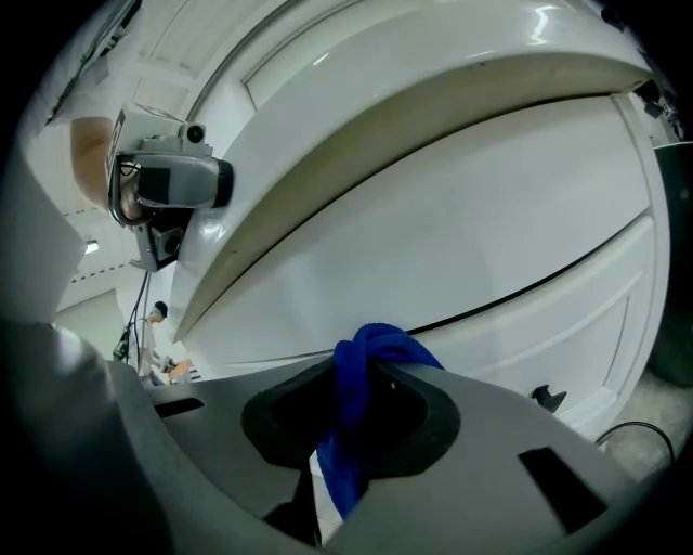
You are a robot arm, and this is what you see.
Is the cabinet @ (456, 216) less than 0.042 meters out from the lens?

No

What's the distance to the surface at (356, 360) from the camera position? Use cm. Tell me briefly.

The range from the camera to the surface at (356, 360) is 8.5 centimeters.

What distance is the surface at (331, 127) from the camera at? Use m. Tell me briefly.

Looking through the camera, the surface at (331, 127) is about 0.044 meters away.

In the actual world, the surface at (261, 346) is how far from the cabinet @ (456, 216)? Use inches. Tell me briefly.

The vector from the surface at (261, 346) to the cabinet @ (456, 216) has a length of 7.9 inches.

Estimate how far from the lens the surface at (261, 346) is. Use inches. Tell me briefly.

The depth of the surface at (261, 346) is 6.1 inches.

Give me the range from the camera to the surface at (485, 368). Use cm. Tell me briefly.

The distance between the lens and the surface at (485, 368) is 7.7 centimeters.

